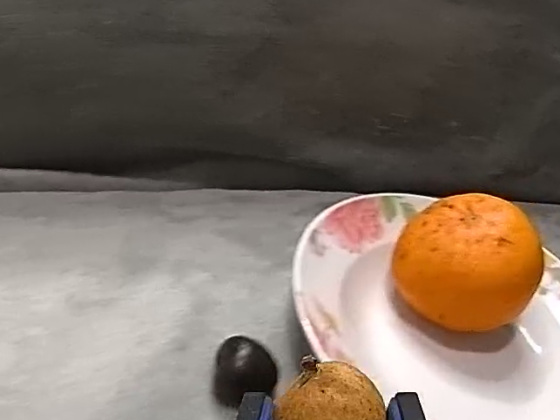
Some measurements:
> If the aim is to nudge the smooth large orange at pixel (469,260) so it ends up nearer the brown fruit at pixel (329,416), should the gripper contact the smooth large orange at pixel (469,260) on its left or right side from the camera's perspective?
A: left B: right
B
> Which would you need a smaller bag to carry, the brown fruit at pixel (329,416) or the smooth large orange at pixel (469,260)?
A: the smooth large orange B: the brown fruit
B
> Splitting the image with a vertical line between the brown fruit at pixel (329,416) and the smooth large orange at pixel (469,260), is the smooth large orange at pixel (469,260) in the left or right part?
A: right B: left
A
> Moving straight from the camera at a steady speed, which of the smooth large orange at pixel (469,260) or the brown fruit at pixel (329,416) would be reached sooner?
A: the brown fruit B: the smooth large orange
A
